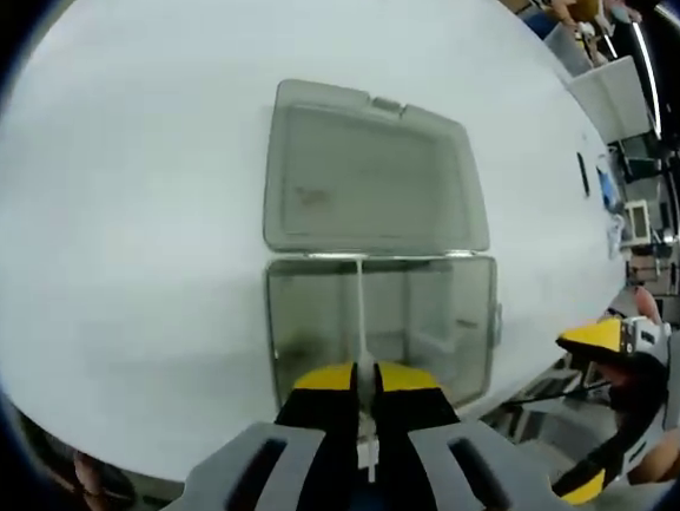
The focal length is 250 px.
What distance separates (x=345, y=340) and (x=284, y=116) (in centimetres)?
16.0

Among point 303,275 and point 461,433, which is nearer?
point 461,433

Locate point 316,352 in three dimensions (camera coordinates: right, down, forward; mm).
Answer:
(-17, 68, 168)

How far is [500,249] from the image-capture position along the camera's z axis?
0.232 m

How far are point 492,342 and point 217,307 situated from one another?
0.205m

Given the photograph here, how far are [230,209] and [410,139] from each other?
14.8 centimetres

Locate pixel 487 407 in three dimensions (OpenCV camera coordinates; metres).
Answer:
(0.175, 0.187, 0.224)

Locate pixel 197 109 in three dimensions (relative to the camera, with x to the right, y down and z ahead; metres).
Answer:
(-0.112, -0.111, 0.145)

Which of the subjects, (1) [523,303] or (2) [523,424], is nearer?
(1) [523,303]

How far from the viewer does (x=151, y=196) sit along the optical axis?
0.135 metres

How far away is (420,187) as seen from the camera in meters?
0.182

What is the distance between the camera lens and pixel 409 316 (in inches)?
7.55

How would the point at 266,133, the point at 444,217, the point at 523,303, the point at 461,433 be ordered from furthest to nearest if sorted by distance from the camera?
1. the point at 523,303
2. the point at 444,217
3. the point at 266,133
4. the point at 461,433

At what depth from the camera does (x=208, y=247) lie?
5.86 inches

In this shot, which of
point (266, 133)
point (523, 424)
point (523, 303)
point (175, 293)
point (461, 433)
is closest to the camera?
point (461, 433)

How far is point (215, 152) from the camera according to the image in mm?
151

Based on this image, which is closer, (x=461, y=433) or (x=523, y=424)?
(x=461, y=433)

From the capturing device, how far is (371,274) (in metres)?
0.183

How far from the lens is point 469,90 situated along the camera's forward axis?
0.238 metres

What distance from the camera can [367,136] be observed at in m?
0.171

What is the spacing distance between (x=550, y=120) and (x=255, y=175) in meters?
0.581

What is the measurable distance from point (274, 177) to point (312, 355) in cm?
12.0

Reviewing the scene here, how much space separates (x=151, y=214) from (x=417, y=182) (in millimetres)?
198
